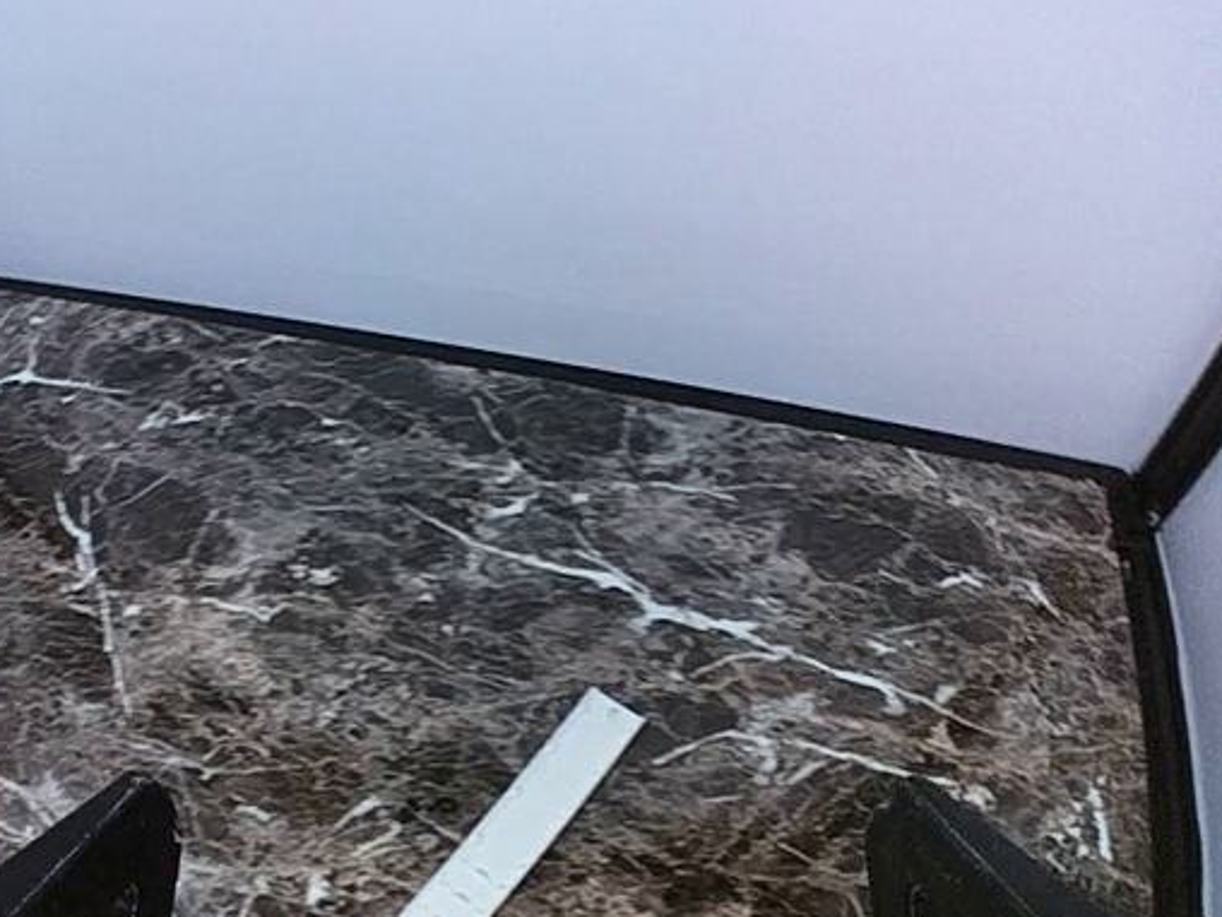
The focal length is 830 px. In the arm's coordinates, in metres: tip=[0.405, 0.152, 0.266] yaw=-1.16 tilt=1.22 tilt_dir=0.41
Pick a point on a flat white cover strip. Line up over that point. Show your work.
Flat white cover strip: pixel (518, 829)
Where the gripper would land: below the picture
Error right in the picture ≈ -0.007 m
Error up in the picture ≈ 0.073 m
Picture right, in the arm's axes = (cos(yaw), sin(yaw)) = (cos(-1.16), sin(-1.16)) = (0.399, -0.917)
Picture up, in the arm's axes = (-sin(yaw), cos(yaw)) = (0.917, 0.399)
Move = error right * picture right + error up * picture up = -0.007 * (0.399, -0.917) + 0.073 * (0.917, 0.399) = (0.064, 0.036) m
Target = tip + move = (0.405, 0.152) + (0.064, 0.036) = (0.469, 0.188) m
Distance to move = sqrt(0.064^2 + 0.036^2) = 0.073 m
Already lined up (within 0.02 m)? 0.073 >= 0.02, so no
